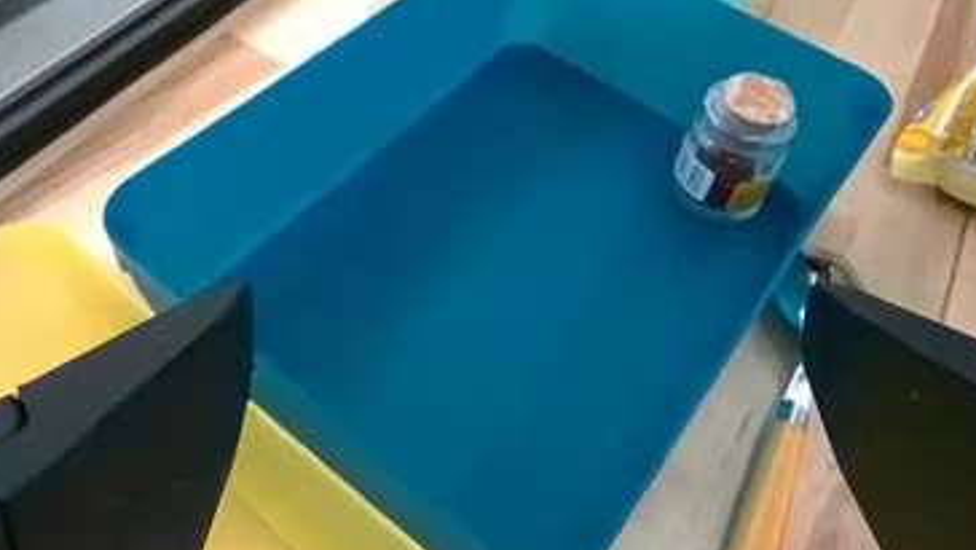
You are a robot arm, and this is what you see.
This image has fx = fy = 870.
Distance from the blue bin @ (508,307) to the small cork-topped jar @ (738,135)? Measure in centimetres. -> 11.4 centimetres
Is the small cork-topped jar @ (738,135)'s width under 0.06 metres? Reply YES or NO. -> YES
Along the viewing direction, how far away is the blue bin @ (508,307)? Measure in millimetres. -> 344 millimetres
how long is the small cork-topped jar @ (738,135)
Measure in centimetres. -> 6.5 centimetres
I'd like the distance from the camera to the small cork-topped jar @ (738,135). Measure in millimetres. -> 346 millimetres
